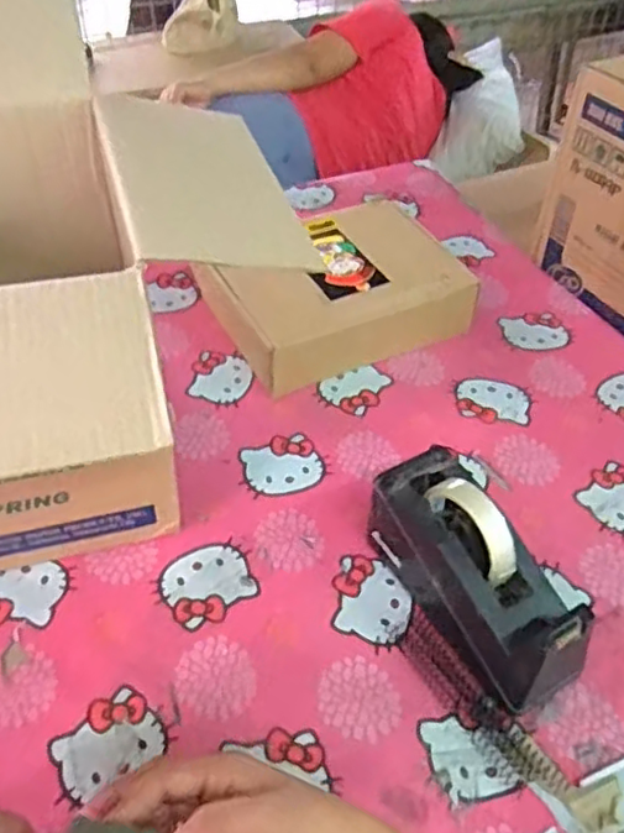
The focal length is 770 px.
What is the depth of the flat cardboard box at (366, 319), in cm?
92.1
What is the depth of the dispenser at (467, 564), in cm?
62.9
